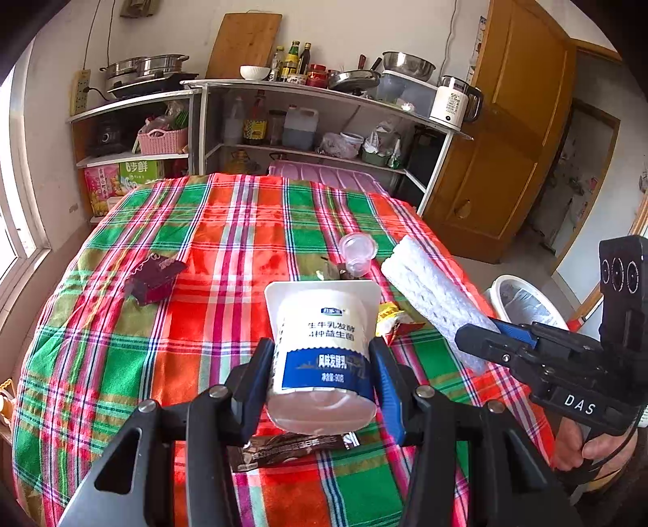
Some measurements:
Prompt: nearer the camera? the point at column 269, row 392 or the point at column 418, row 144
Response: the point at column 269, row 392

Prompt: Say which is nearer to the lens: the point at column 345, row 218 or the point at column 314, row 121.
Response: the point at column 345, row 218

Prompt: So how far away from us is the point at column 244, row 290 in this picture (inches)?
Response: 9.5 in

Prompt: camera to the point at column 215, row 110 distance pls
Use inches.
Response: 31.6 in

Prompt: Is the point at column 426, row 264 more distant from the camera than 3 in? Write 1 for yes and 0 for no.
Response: 1

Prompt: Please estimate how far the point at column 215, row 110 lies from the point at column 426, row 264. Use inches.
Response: 42.7 in

